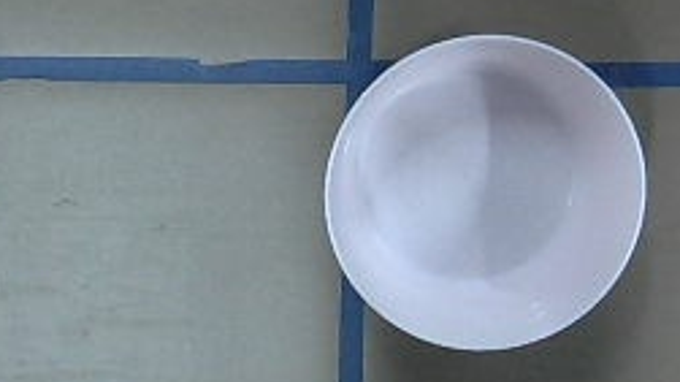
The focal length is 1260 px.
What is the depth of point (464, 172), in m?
0.502
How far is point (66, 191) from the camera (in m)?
0.508
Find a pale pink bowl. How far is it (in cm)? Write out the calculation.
Position in the image: (486, 193)
Opposite edges: (323, 193), (646, 193)
Size in pixels = 646 - 323 = 323 px
True size ≈ 11.9 cm
Distance = focal length · true size / size in pixels = 1260 · 11.9 / 323 = 46.4 cm
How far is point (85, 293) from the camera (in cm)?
51.5
